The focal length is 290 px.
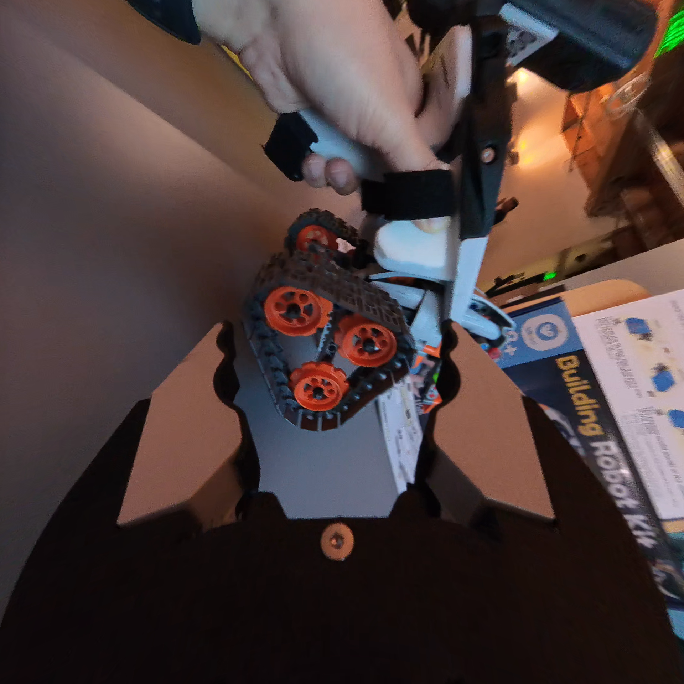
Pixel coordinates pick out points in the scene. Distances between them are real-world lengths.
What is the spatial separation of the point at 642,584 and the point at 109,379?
0.600 ft

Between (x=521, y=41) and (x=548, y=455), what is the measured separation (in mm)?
205

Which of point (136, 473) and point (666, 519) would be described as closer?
point (136, 473)

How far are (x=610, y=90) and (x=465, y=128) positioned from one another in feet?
20.086

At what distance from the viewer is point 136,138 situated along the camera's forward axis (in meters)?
0.188

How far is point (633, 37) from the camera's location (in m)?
0.137

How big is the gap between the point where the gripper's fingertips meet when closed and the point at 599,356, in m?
0.459

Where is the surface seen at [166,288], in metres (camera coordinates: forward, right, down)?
(0.172, -0.105, -0.032)

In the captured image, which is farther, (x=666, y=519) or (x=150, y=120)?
(x=666, y=519)

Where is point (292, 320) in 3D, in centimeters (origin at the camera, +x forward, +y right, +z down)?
(14.4, -2.5, -1.1)

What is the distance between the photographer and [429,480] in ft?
0.243

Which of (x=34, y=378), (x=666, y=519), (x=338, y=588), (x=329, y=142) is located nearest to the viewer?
(x=338, y=588)

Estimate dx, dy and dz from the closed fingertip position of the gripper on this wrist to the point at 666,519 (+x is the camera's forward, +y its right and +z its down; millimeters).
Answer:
(219, 423, 244)

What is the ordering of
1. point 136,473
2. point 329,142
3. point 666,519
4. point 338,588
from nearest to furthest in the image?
1. point 338,588
2. point 136,473
3. point 329,142
4. point 666,519

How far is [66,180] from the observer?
146mm

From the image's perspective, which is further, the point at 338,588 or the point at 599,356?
the point at 599,356

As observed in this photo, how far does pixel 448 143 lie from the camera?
15.1 cm

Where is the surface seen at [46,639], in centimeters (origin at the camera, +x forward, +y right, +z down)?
(4.3, -4.4, 4.4)

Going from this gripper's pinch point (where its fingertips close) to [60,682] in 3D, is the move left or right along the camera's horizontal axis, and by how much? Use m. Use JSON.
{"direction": "left", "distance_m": 0.035}

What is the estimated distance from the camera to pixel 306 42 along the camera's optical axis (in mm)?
111

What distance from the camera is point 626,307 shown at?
416mm

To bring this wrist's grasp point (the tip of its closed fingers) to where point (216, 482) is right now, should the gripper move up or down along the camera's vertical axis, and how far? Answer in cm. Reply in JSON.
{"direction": "down", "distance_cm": 4.5}

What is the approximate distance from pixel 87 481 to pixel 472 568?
8.0 centimetres

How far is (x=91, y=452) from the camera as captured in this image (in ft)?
0.398

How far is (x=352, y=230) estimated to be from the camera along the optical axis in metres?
0.237

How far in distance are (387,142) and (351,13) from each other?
0.044m

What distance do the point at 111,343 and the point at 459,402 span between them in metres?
0.158
